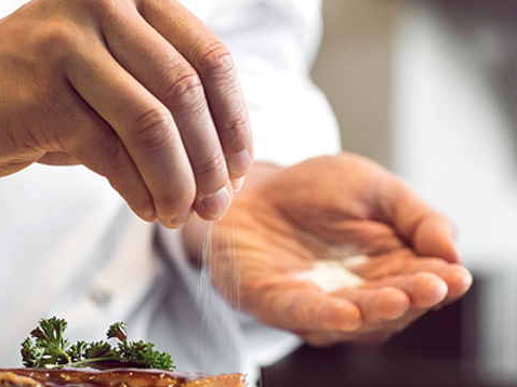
**what depth is the green herb sprig at
A. 1318 mm
B. 629 mm**
B

**Please, the length of the green herb sprig?
A. 71 mm
B. 103 mm
C. 150 mm**
A

